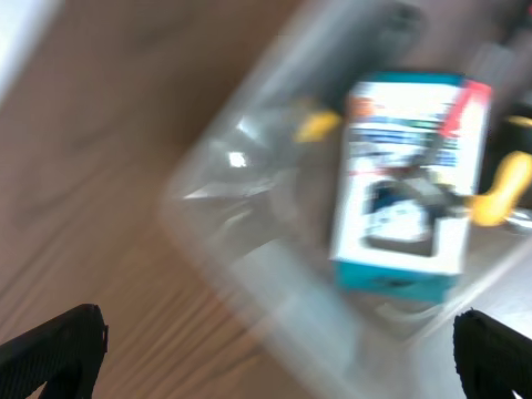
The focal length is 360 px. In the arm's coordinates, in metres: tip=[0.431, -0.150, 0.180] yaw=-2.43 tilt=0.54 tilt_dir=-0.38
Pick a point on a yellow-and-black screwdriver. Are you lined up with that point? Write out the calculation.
Yellow-and-black screwdriver: at (528, 131)
Going straight down, the gripper lands at: (340, 254)
Error right in the picture ≈ 0.120 m
Error up in the picture ≈ 0.084 m
Picture right, in the arm's axes = (cos(yaw), sin(yaw)) = (cos(-2.43), sin(-2.43)) = (-0.757, -0.653)
Picture up, in the arm's axes = (-sin(yaw), cos(yaw)) = (0.653, -0.757)
Move = error right · picture right + error up · picture up = 0.120 · (-0.757, -0.653) + 0.084 · (0.653, -0.757) = (-0.036, -0.142) m
New position = tip + move = (0.431, -0.150) + (-0.036, -0.142) = (0.395, -0.292) m
Length of the move = √((-0.036)² + (-0.142)²) = 0.146 m
Lined up (within 0.02 m)? 0.146 ≥ 0.02, so no
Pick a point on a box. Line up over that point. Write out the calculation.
Box: at (400, 243)
Going straight down, the gripper lands at: (340, 254)
Error right in the picture ≈ 0.039 m
Error up in the picture ≈ 0.010 m
Picture right, in the arm's axes = (cos(yaw), sin(yaw)) = (cos(-2.43), sin(-2.43)) = (-0.757, -0.653)
Picture up, in the arm's axes = (-sin(yaw), cos(yaw)) = (0.653, -0.757)
Move = error right · picture right + error up · picture up = 0.039 · (-0.757, -0.653) + 0.010 · (0.653, -0.757) = (-0.023, -0.033) m
New position = tip + move = (0.431, -0.150) + (-0.023, -0.033) = (0.408, -0.183) m
Length of the move = √((-0.023)² + (-0.033)²) = 0.040 m
Lined up to begin with (within 0.02 m)? 0.040 ≥ 0.02, so no
